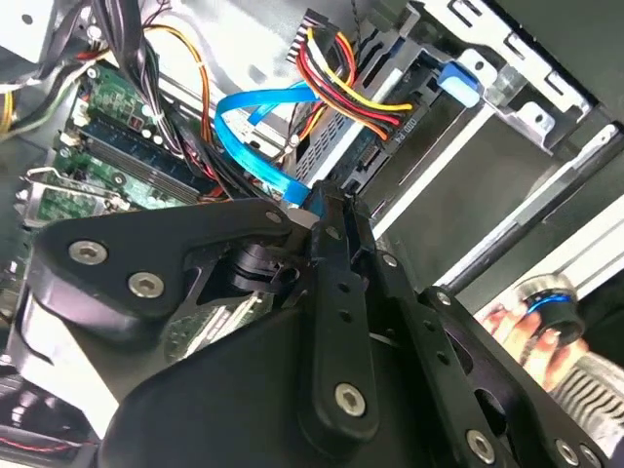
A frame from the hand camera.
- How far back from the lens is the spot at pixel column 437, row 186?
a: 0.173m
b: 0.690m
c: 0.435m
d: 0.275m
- d
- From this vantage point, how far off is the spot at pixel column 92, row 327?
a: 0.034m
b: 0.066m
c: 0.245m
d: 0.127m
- b
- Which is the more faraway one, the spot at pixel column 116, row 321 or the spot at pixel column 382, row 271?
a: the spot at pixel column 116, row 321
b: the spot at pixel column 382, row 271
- b
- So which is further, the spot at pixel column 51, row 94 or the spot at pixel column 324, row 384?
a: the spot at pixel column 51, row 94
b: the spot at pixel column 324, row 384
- a
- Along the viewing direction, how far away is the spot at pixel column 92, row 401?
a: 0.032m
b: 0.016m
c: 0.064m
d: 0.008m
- c
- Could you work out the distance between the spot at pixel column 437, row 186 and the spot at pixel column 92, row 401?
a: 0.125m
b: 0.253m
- b
